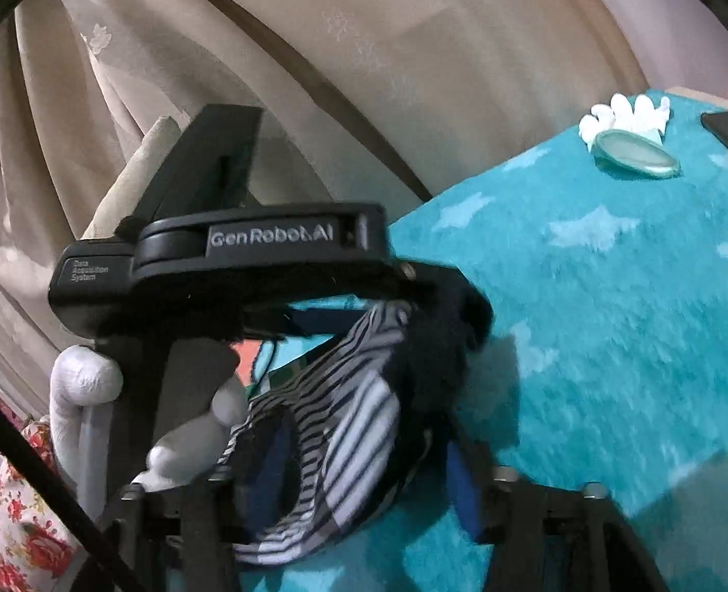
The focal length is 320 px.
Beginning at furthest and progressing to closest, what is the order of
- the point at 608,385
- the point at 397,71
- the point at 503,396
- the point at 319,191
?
the point at 319,191
the point at 397,71
the point at 503,396
the point at 608,385

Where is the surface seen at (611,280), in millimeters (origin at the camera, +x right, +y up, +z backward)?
(119, 11, -118)

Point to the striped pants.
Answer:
(336,438)

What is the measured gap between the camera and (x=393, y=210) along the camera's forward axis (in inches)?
13.01

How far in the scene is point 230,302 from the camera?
0.260 feet

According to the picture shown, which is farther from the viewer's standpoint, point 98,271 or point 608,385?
point 608,385

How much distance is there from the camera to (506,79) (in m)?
0.23

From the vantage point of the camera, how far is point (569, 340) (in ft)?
0.38

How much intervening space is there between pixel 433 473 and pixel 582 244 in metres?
0.14

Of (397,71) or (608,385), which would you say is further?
(397,71)

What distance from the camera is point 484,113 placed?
26.2cm

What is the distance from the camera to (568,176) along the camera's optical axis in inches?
7.84

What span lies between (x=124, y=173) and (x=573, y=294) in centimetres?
39.0

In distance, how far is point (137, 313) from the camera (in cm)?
7.3

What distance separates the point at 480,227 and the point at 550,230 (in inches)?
2.55

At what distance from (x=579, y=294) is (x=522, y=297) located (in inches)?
1.29

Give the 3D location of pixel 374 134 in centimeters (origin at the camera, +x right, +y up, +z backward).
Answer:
(1.1, 16.8, -29.8)

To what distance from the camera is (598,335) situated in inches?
4.18
